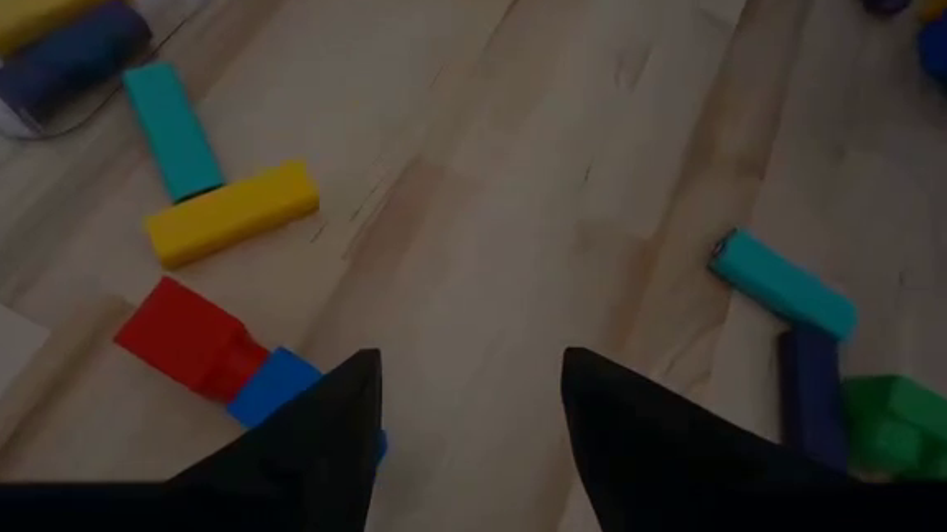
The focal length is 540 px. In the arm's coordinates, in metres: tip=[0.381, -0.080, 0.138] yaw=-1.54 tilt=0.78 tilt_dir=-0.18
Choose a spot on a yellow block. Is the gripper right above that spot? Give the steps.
Yellow block: at (231, 210)
Where the gripper would land: (390, 448)
Error right in the image ≈ -0.078 m
Error up in the image ≈ 0.099 m
Image right, in the arm's axes = (cos(yaw), sin(yaw)) = (cos(-1.54), sin(-1.54)) = (0.031, -1.000)
Image up, in the arm's axes = (-sin(yaw), cos(yaw)) = (1.000, 0.031)
Move = error right · image right + error up · image up = -0.078 · (0.031, -1.000) + 0.099 · (1.000, 0.031) = (0.097, 0.081) m
Goal = tip + move = (0.381, -0.080) + (0.097, 0.081) = (0.478, 0.001) m
Distance to move = √(0.097² + 0.081²) = 0.126 m
Lined up (within 0.02 m)? 0.126 ≥ 0.02, so no
